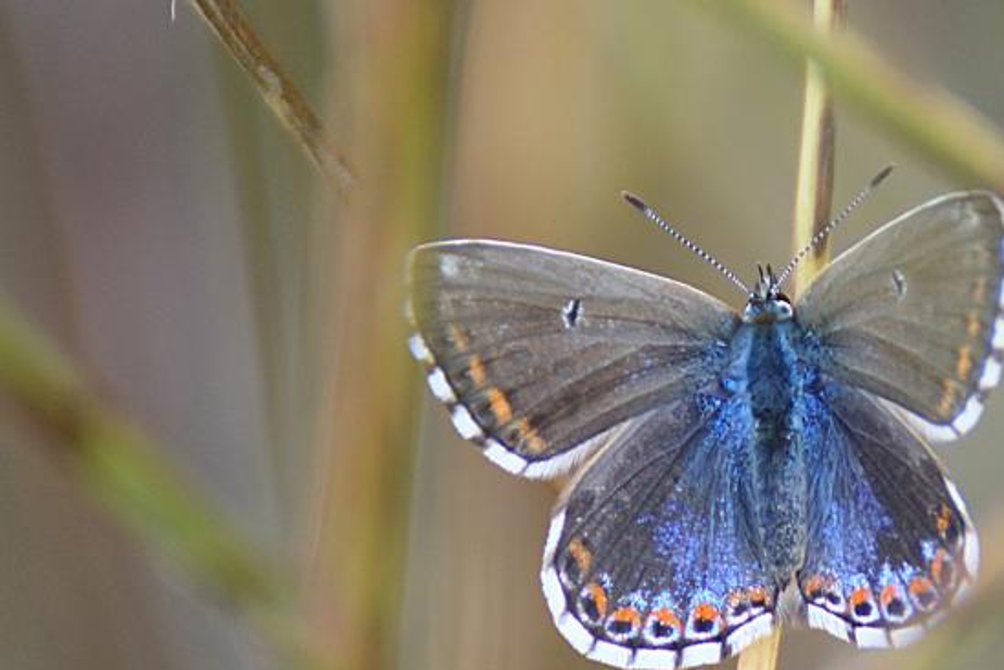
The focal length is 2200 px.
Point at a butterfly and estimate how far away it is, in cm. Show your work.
Pixel: (732, 427)
Edges: (452, 421), (962, 432)
Size in the image = sqrt((962 - 452)**2 + (432 - 421)**2) = 510 px
True size ~ 2.5 cm
Depth = focal length * true size / size in the image = 2200 * 2.5 / 510 = 10.8 cm
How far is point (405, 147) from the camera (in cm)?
6.5
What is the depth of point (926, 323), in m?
0.11
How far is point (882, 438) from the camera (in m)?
0.11
